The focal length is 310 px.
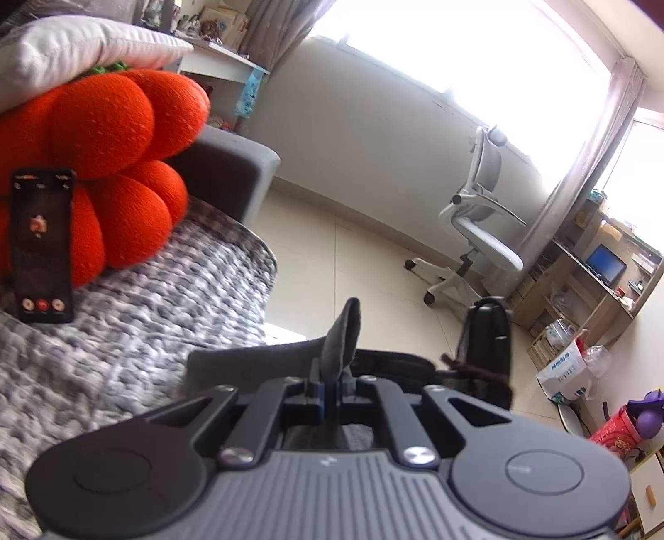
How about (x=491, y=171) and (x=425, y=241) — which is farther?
(x=425, y=241)

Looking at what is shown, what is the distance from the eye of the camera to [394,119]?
5.622 feet

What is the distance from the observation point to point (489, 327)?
0.580 ft

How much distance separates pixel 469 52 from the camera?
1450 mm

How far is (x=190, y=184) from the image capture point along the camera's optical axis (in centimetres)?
48.9

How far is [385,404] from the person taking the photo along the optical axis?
0.260 feet

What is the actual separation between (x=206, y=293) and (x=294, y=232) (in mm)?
1236

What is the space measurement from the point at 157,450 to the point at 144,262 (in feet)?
1.28

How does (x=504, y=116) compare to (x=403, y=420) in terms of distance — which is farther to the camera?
(x=504, y=116)

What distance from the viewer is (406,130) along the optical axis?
1.75 metres

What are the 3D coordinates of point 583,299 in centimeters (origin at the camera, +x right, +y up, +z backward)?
(181.4, -4.6, -164.9)

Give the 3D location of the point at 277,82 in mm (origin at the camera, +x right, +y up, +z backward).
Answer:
(-309, 1292, -1580)

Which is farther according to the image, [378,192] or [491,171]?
[378,192]

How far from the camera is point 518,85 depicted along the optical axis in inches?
59.53

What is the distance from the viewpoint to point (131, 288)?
0.33 metres

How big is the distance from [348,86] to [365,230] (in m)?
0.97

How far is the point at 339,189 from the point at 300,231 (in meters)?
0.54

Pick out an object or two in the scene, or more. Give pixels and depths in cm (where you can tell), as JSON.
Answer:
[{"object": "office chair", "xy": [477, 232], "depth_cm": 150.8}, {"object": "grey sweatshirt", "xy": [344, 337]}]
